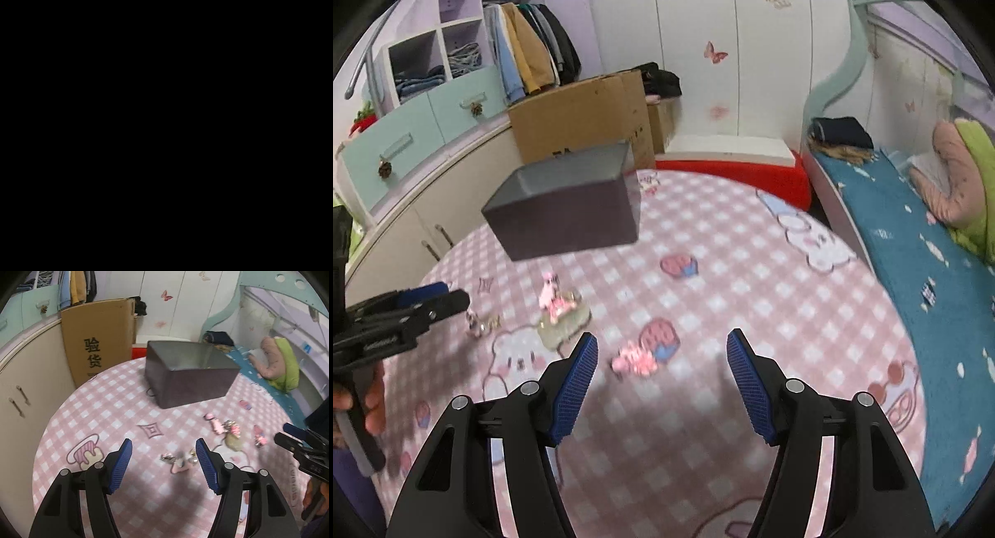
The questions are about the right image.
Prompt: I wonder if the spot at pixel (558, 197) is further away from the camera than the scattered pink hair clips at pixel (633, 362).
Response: Yes

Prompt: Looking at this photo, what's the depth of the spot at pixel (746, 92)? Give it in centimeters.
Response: 105.8 cm

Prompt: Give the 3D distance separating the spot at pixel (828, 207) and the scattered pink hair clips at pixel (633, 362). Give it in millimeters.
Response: 1086 mm

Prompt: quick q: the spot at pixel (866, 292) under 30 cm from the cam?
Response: Yes

